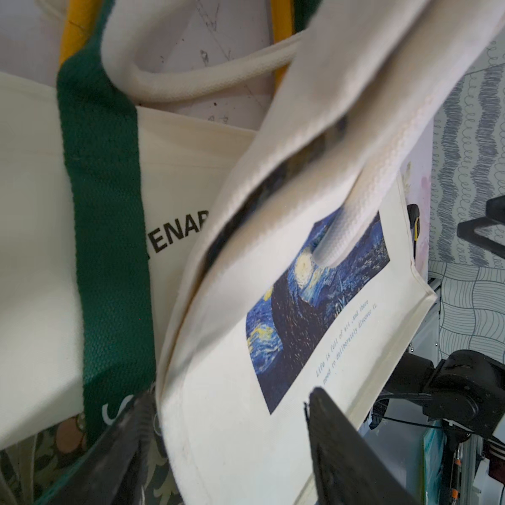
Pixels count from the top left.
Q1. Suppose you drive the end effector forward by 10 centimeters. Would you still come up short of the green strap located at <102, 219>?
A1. no

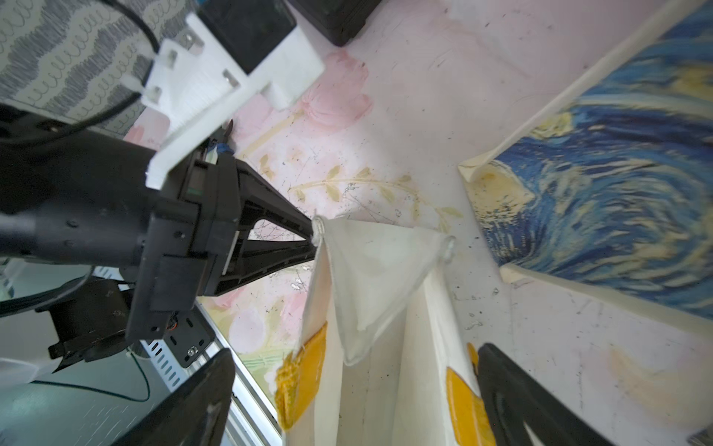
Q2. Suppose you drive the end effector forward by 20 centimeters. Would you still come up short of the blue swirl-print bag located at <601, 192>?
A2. no

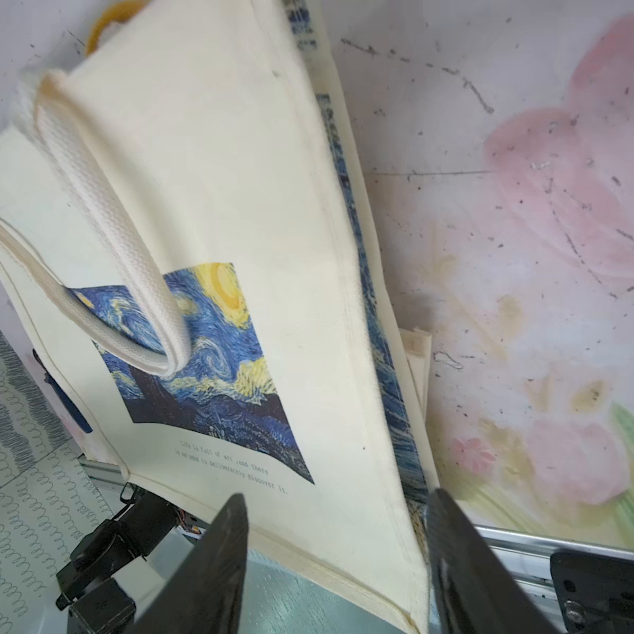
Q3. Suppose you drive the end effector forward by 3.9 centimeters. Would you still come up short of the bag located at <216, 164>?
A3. yes

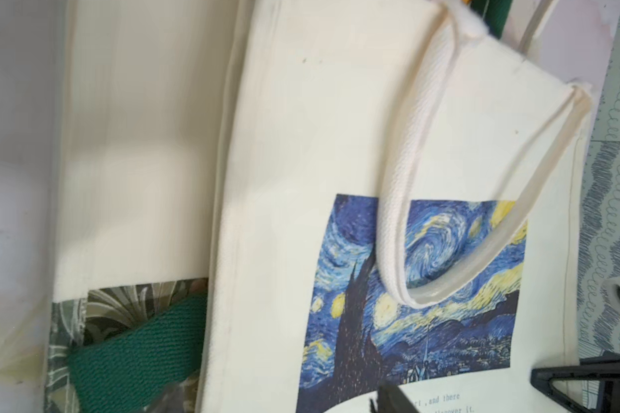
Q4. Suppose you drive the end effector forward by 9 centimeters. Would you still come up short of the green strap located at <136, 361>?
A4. no

